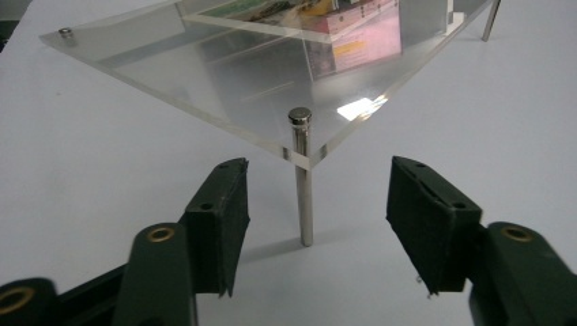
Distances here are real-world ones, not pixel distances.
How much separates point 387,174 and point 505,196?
70 mm

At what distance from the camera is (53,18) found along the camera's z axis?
9.69 inches

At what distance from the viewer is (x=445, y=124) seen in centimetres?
20.8

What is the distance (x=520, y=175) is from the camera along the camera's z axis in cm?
18.3

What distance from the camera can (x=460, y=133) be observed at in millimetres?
203

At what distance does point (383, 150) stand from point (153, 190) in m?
0.14

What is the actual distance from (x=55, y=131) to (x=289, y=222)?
5.65 inches

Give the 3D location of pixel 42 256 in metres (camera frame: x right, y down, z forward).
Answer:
(-0.103, 0.039, 0.123)

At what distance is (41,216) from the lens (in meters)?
0.13

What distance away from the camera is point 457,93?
0.24 meters

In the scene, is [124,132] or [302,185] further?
[124,132]

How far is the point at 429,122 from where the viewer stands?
0.21 meters

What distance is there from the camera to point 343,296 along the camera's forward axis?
4.94 inches

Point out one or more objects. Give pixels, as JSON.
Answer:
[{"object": "acrylic plate", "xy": [204, 82]}]

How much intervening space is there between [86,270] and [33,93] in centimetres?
13.6

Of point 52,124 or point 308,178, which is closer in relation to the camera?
point 308,178

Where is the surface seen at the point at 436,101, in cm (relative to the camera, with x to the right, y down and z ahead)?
(11.3, -4.8, 22.5)

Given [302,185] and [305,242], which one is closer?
[302,185]
